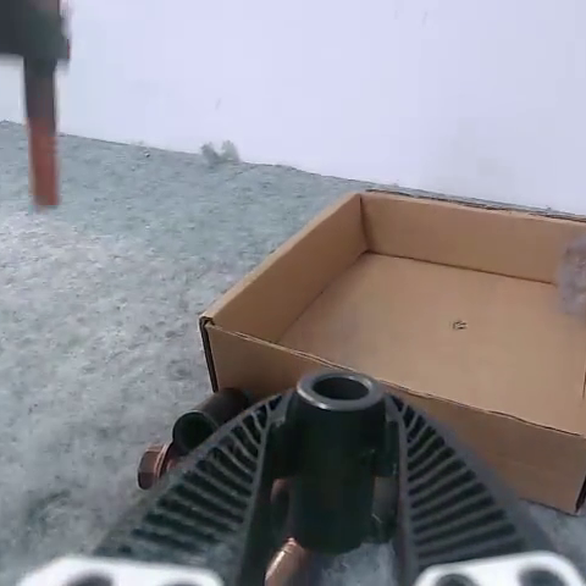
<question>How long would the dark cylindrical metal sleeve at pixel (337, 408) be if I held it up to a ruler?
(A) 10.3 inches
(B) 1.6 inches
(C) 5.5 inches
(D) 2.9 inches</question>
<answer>(B) 1.6 inches</answer>
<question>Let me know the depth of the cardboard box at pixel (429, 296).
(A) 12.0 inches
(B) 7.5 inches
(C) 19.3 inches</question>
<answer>(A) 12.0 inches</answer>
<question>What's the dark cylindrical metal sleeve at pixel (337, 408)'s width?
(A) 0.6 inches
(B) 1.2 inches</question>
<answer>(A) 0.6 inches</answer>
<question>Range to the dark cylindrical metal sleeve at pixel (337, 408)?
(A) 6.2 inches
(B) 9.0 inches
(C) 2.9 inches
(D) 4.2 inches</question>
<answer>(D) 4.2 inches</answer>
